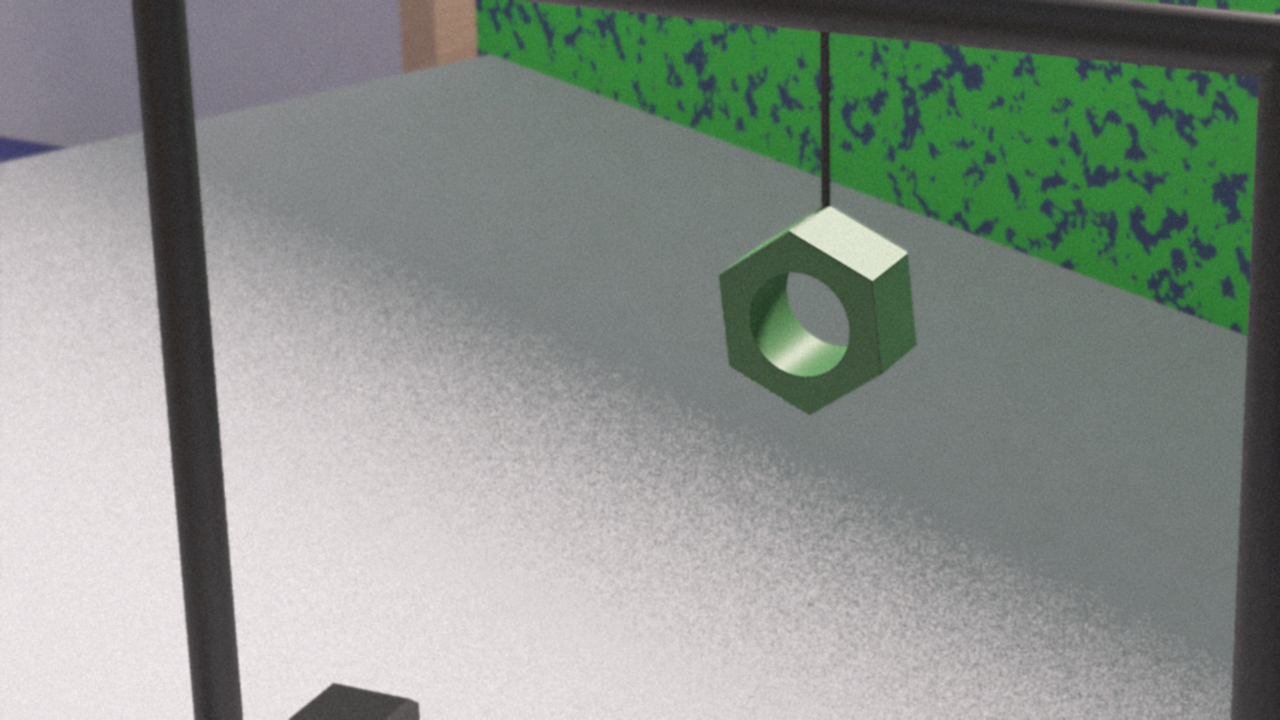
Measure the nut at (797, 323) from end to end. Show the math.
Physical size: about 4.8 cm
Endpoints: (729, 366), (907, 255)
Apparent size = sqrt((907 - 729)^2 + (366 - 255)^2) = 210 px
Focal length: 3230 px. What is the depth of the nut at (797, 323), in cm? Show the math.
Distance from the camera = focal length * physical size / apparent size = 3230 * 4.8 / 210 = 73.8 cm
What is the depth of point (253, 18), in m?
3.780
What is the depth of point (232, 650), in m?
0.866
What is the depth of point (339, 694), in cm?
95.0
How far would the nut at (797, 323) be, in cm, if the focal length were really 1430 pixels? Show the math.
Distance from the camera = focal length * physical size / apparent size = 1430 * 4.8 / 210 = 32.7 cm
